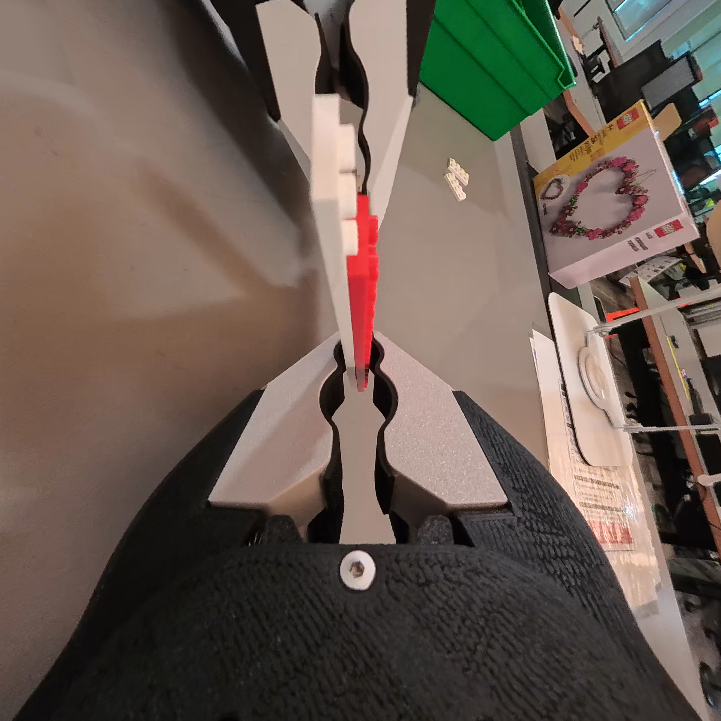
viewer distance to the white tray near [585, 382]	38.8 cm.
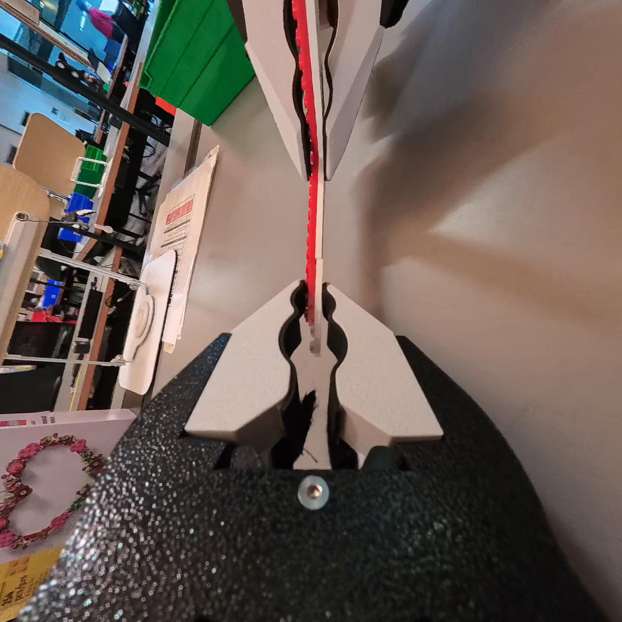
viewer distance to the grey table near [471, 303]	12.6 cm.
